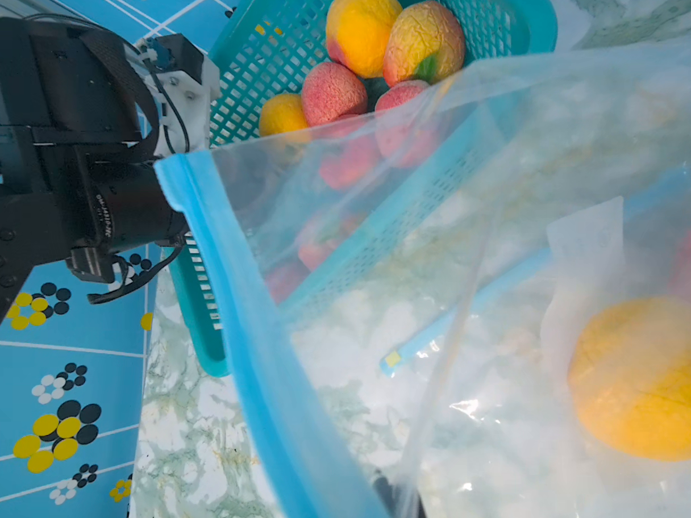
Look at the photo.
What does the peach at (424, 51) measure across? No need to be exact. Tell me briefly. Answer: Approximately 6 centimetres.
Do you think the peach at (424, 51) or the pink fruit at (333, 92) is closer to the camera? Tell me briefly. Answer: The closer one is the peach.
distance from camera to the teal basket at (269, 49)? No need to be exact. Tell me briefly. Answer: It's roughly 39 centimetres from the lens.
